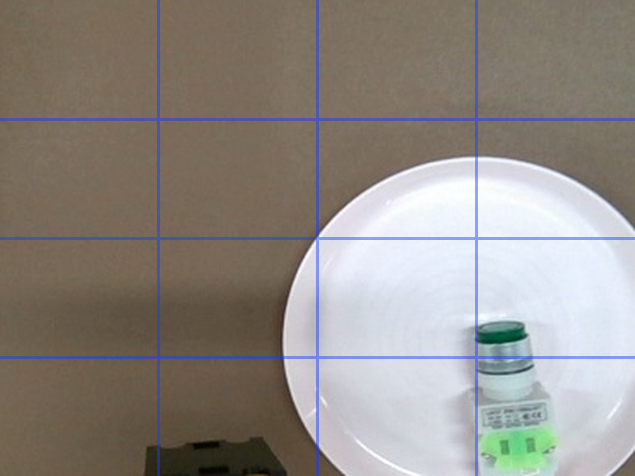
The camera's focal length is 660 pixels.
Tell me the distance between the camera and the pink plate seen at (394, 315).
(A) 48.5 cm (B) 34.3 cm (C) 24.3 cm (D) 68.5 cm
B

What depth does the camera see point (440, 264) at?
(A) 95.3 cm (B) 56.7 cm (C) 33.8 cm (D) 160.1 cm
C

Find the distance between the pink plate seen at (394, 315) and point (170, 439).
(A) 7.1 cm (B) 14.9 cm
B

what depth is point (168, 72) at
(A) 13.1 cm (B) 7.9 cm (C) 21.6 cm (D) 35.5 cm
D

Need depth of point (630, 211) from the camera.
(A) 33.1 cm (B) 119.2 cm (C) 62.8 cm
A

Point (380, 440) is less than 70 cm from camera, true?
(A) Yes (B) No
A

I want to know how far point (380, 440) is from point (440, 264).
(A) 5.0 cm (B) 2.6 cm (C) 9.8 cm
C

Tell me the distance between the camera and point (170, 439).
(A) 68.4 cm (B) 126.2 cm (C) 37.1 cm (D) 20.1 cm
C

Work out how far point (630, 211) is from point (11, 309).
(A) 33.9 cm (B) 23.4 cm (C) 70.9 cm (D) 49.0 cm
A

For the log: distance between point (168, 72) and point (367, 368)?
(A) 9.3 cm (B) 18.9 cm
B

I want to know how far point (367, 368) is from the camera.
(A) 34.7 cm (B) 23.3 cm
A

